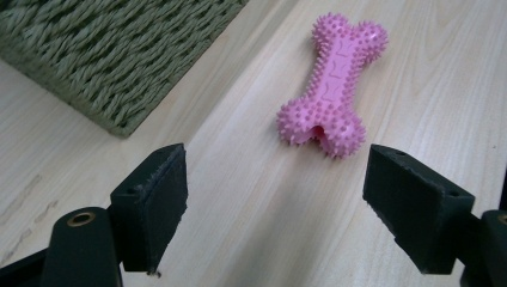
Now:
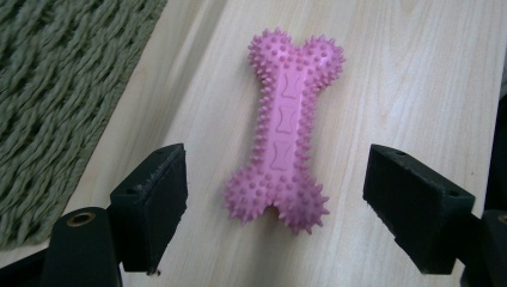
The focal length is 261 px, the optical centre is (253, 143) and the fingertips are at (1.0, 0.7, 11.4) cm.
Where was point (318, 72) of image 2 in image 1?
[366, 44]
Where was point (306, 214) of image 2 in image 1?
[346, 137]
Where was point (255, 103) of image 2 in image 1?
[310, 68]
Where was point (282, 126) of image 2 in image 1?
[334, 72]
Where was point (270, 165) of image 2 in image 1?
[322, 96]
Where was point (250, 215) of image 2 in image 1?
[297, 134]
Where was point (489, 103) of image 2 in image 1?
out of view
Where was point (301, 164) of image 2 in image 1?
[346, 100]
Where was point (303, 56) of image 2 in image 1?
[356, 31]
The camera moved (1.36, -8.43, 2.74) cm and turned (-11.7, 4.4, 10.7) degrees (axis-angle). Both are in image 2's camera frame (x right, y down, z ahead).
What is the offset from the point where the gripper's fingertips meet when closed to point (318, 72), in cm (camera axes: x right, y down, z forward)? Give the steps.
Same point in image 1: (366, 44)
Lens distortion: small
With the camera's turn undone = (366, 44) rotated by (11.7, -4.4, -10.7) degrees = (327, -39)
Shift in y = -39 - 72 = -111 px
Pixels from centre = -39 - 143 = -182 px
Depth = (focal length · move down - pixels from centre · move ahead) / shift = (261 · (-8.43) - (-182) · 2.74) / (-111) = (-2200.23 - (-498.68)) / (-111) = -1701.55 / (-111) = 15.3 cm
Right of the camera = (x - centre x) · depth / focal length = (318 - 253) · 15.3 / 261 = 3.8 cm
Down from the camera = (y - centre y) · depth / focal length = (72 - 143) · 15.3 / 261 = -4.2 cm
Offset = (right, down, depth) - fingertips = (3.8, -4.2, 15.3) - (1.0, 0.7, 11.4) = (2.8, -4.9, 3.9) cm
Between the fingers? no
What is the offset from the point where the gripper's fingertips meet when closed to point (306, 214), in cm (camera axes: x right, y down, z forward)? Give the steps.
Same point in image 1: (346, 137)
Lens distortion: small
With the camera's turn undone = (346, 137) rotated by (11.7, -4.4, -10.7) degrees = (319, 68)
Shift in y = 68 - 214 = -146 px
Pixels from centre = 68 - 143 = -75 px
Depth = (focal length · move down - pixels from centre · move ahead) / shift = (261 · (-8.43) - (-75) · 2.74) / (-146) = (-2200.23 - (-205.5)) / (-146) = -1994.73 / (-146) = 13.7 cm
Right of the camera = (x - centre x) · depth / focal length = (306 - 253) · 13.7 / 261 = 2.8 cm
Down from the camera = (y - centre y) · depth / focal length = (214 - 143) · 13.7 / 261 = 3.7 cm
Offset = (right, down, depth) - fingertips = (2.8, 3.7, 13.7) - (1.0, 0.7, 11.4) = (1.8, 3.0, 2.3) cm
Between the fingers? no
